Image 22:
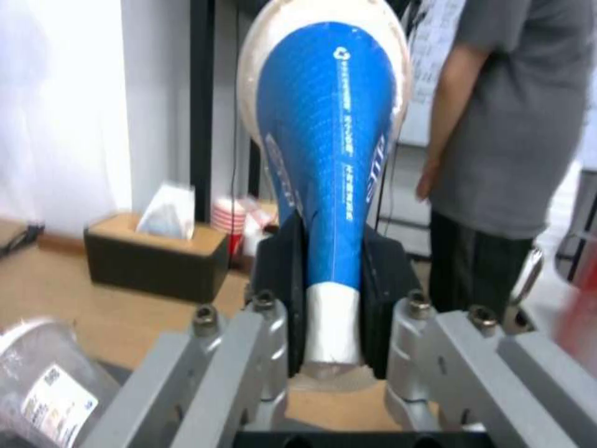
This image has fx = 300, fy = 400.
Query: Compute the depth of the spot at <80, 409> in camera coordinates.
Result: 28.8 cm.
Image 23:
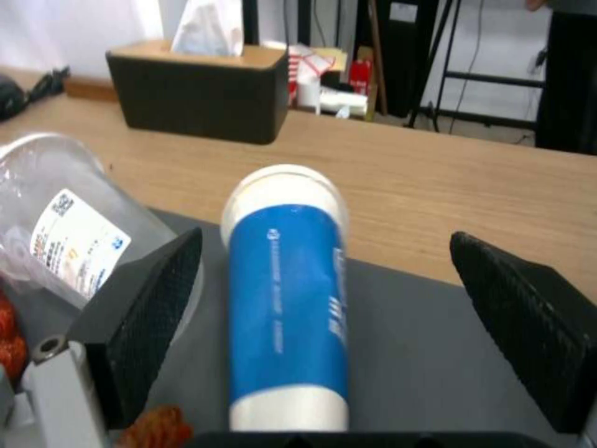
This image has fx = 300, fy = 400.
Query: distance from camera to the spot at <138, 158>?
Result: 38.2 cm.
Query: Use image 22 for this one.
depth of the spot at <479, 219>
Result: 77.0 cm.
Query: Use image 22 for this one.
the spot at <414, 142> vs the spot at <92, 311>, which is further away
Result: The spot at <414, 142>.
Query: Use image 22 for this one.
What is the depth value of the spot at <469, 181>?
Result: 77.6 cm.
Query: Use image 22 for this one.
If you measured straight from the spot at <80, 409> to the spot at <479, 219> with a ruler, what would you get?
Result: 83.8 cm.
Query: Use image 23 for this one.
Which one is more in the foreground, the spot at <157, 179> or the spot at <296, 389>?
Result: The spot at <296, 389>.
